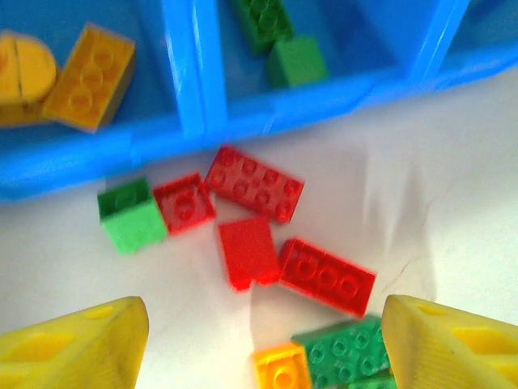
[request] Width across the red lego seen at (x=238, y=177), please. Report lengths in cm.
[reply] 3.1
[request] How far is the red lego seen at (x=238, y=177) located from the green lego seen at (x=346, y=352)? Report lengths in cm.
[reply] 13.3
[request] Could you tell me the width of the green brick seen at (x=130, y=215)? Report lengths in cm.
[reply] 3.1
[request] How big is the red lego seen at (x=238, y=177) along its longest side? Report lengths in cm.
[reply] 6.2
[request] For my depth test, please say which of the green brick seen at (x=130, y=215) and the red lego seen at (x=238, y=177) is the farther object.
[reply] red lego
